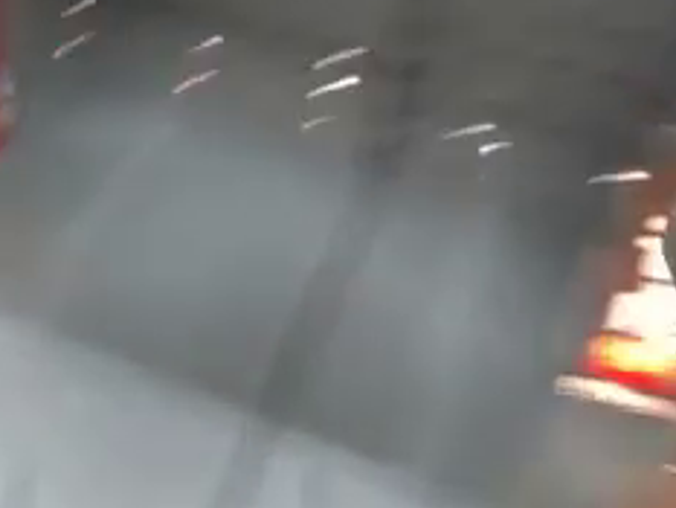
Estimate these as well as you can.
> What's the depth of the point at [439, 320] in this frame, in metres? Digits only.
0.453
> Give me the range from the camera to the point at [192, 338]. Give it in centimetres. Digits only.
42.5
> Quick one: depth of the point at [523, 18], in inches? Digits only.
17.3
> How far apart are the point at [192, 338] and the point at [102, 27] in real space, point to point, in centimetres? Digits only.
20.0
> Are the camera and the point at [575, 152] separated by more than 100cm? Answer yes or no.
No
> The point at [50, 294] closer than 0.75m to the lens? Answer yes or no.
Yes
